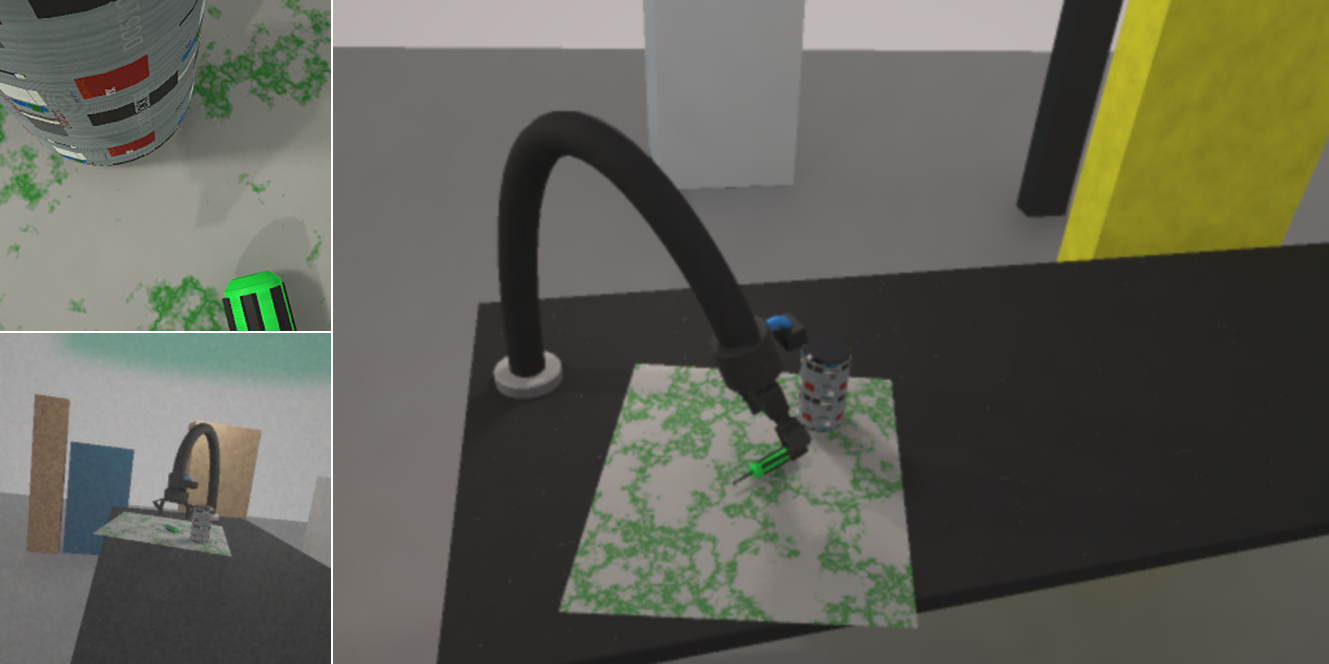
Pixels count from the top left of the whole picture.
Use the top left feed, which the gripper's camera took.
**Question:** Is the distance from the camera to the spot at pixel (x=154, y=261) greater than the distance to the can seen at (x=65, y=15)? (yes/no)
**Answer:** yes

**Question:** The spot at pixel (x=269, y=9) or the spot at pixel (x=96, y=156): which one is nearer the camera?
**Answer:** spot at pixel (x=96, y=156)

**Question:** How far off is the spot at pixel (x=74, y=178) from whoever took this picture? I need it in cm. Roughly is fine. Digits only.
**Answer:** 17

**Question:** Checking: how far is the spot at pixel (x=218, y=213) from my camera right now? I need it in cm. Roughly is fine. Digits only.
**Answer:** 17

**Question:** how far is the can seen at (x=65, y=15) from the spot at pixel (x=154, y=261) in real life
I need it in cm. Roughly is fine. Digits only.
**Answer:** 11

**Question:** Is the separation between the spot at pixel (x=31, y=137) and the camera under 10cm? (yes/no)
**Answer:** no

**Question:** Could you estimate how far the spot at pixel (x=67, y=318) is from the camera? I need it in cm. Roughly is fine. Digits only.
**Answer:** 16

